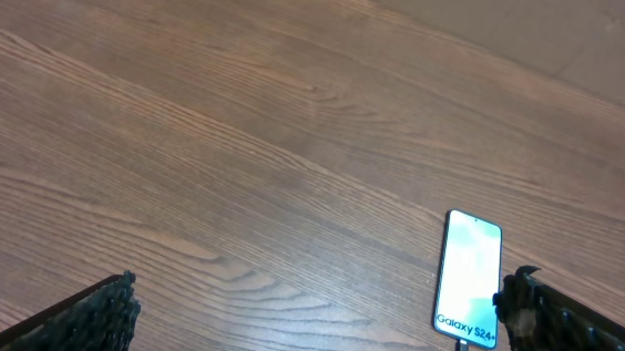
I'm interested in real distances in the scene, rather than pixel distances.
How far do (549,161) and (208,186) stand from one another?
1.694ft

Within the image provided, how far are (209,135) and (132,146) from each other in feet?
0.31

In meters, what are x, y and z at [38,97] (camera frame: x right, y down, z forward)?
(-0.347, -0.098, 0.444)

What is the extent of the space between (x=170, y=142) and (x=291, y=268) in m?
0.22

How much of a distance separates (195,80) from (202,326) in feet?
1.06

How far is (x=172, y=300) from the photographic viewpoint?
1.219 ft

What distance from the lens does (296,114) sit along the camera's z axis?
511 mm

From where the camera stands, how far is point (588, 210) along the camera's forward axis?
53.7cm

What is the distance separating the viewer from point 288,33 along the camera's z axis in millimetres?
583

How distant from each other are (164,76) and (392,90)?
0.34 meters

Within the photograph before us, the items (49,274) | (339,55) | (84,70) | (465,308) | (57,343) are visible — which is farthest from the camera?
(339,55)

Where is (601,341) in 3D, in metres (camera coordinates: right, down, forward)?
(0.052, 0.030, 0.065)

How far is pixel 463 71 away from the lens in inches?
24.60

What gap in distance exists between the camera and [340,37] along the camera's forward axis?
603 millimetres

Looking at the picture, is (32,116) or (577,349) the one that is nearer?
(577,349)

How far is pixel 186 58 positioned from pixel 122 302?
496mm

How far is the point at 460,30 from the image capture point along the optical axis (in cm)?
65.9

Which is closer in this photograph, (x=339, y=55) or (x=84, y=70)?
(x=84, y=70)

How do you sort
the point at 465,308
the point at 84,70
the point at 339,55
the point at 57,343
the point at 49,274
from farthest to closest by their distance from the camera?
the point at 339,55
the point at 84,70
the point at 465,308
the point at 49,274
the point at 57,343

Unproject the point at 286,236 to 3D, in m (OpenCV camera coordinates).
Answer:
(-0.031, 0.072, 0.427)

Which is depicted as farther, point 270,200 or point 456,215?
point 456,215

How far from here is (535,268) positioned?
0.47 meters

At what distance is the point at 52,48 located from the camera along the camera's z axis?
19.02 inches
